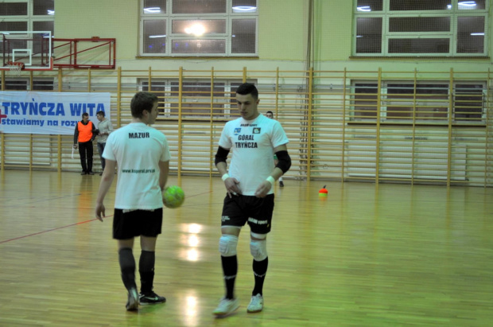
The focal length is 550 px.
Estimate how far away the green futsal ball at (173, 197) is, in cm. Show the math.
Endpoints: (173, 185), (173, 208)
Actual span: about 16.9 cm
Span in pixels = 208 - 185 = 23 px
Distance from the camera = focal length * actual span / span in pixels = 550 * 16.9 / 23 = 404.1 cm
